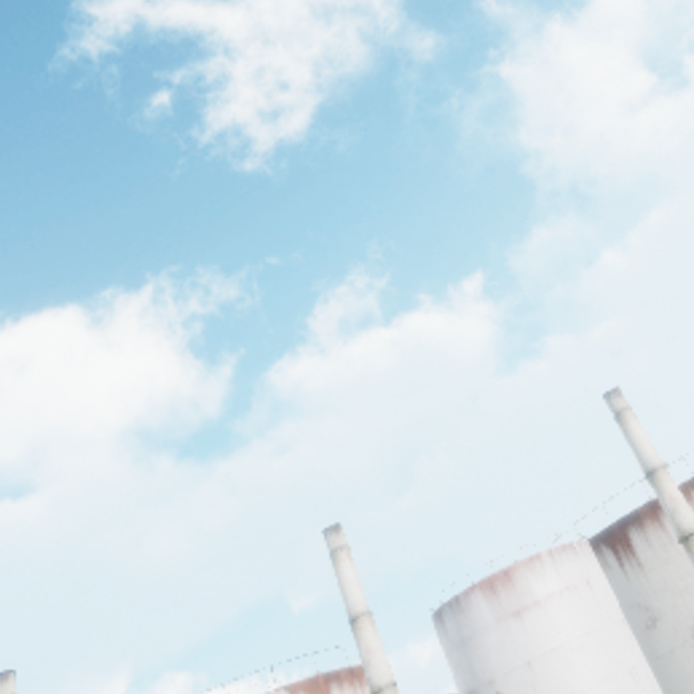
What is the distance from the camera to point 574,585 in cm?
6449

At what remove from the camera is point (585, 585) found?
2557 inches

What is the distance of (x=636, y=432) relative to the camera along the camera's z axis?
66.3 metres

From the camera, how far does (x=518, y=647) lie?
2482 inches

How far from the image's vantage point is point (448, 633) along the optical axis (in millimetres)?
67225

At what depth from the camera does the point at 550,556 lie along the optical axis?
65114 millimetres

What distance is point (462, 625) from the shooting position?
216ft

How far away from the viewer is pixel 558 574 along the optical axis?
64578 mm
